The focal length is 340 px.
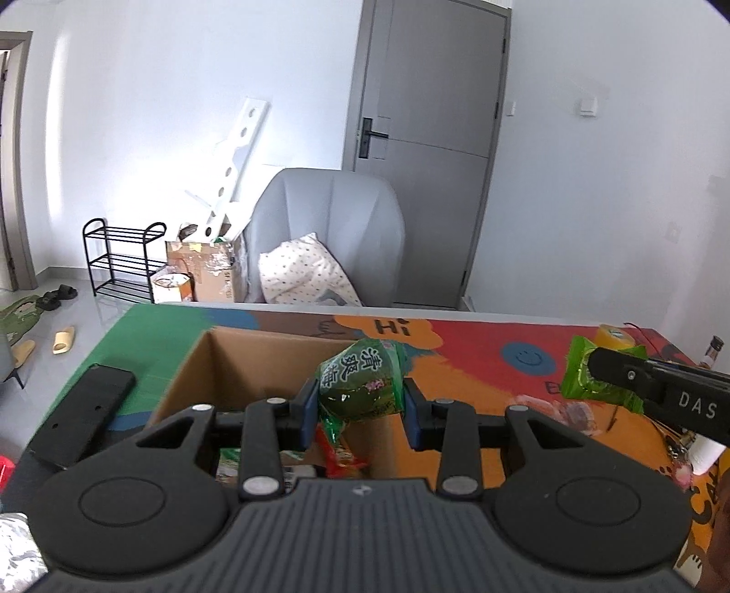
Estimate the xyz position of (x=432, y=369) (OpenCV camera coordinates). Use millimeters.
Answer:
(98, 86, 442)

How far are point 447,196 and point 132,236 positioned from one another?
204.7 cm

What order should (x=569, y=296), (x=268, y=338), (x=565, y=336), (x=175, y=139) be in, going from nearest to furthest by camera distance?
(x=268, y=338)
(x=565, y=336)
(x=569, y=296)
(x=175, y=139)

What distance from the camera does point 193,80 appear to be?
147.9 cm

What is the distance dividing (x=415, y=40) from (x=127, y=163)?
190.1cm

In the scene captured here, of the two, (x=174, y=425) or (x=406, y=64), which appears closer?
(x=174, y=425)

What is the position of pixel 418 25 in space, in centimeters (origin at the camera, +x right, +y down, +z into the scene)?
(33.5, -159.4, 141.8)

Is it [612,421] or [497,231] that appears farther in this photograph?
[497,231]

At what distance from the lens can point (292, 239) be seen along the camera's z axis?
1.060m

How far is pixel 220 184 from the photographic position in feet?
5.524

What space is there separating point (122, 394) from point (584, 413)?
0.549 metres

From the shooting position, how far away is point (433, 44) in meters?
1.481

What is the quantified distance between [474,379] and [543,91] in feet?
5.144

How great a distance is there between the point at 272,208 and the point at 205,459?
100.4 cm

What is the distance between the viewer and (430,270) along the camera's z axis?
2.151 m

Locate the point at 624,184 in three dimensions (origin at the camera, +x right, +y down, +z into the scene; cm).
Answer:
(87.4, -39.8, 81.2)

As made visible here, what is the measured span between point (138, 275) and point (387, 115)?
1.895m

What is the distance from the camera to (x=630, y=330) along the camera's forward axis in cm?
62.2

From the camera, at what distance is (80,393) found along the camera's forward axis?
283 mm

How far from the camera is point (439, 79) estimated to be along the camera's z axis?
158.8 cm

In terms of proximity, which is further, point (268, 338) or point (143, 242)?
point (143, 242)

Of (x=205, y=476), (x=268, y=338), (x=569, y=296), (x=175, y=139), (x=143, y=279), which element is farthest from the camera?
(x=143, y=279)

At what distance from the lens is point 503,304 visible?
1.692m
